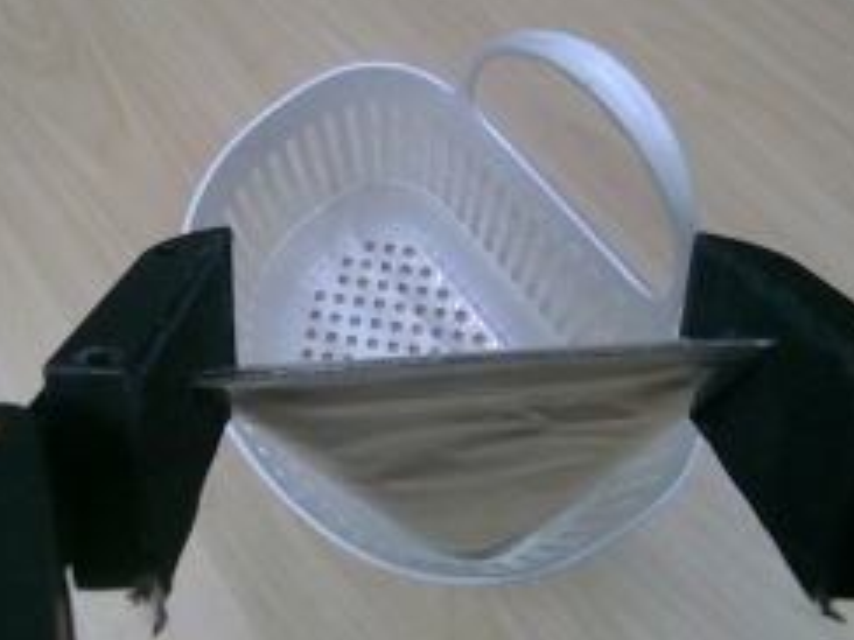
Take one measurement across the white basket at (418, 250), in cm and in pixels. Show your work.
Actual size ≈ 13.9 cm
Edges: (189, 210), (689, 181)
Size in the image = √((689 - 189)² + (210 - 181)²) = 501 px
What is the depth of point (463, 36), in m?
0.38
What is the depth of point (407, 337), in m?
0.31
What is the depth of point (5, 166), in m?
0.36
